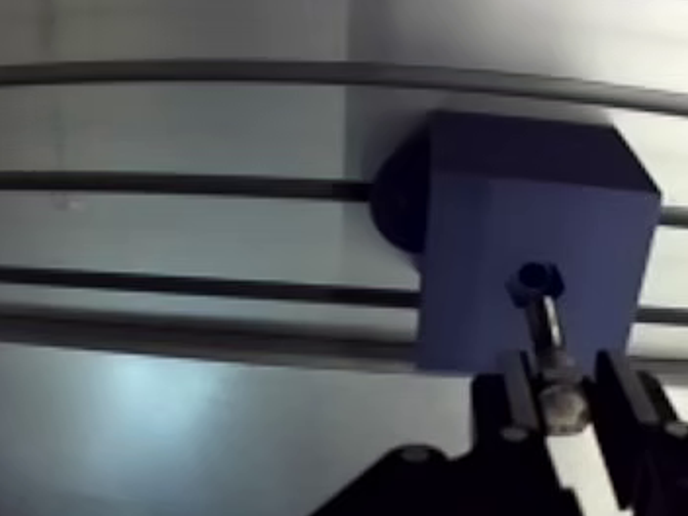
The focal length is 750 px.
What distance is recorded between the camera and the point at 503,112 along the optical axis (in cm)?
28.7

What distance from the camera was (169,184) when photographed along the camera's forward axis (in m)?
0.322

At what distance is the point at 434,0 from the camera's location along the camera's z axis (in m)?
0.270

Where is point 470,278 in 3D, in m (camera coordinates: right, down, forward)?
(0.041, 0.007, 0.244)

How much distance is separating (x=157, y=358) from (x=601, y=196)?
0.218 meters

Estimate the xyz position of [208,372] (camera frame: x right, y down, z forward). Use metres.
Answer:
(-0.064, 0.053, 0.348)

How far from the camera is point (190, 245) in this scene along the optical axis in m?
0.330

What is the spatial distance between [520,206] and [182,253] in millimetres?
163

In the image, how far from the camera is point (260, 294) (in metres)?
0.341

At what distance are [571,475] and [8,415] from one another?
0.992ft

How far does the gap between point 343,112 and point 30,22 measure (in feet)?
0.462

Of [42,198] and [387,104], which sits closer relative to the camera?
[387,104]

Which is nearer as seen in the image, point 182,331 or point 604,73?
point 604,73

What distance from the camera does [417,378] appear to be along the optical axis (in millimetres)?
338

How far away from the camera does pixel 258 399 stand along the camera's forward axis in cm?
35.3

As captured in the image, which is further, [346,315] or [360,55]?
[346,315]

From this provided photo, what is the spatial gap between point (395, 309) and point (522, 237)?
0.110 metres

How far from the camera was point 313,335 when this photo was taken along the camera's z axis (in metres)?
0.347

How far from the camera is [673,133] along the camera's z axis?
0.925 ft

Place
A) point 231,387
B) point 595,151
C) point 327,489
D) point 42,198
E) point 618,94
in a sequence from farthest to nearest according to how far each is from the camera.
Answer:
point 327,489 → point 231,387 → point 42,198 → point 618,94 → point 595,151

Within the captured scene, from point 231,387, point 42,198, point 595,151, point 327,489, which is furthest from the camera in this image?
point 327,489

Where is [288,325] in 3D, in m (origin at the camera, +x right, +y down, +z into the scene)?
(-0.026, 0.031, 0.346)

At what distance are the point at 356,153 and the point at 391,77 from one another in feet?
0.112
